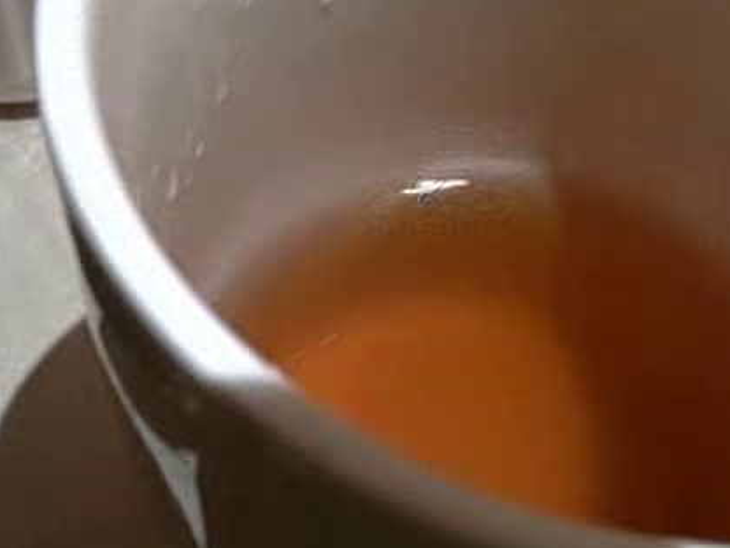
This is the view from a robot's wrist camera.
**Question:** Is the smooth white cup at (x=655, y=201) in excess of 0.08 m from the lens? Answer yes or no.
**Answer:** yes

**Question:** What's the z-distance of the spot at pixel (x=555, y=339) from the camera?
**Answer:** 0.14 m

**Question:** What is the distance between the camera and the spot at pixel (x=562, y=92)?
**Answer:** 0.13 m

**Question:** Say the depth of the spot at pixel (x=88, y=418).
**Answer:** 0.16 m

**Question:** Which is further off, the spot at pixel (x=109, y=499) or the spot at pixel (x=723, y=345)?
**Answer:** the spot at pixel (x=109, y=499)

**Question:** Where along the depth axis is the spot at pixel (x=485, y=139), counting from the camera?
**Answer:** 0.13 m

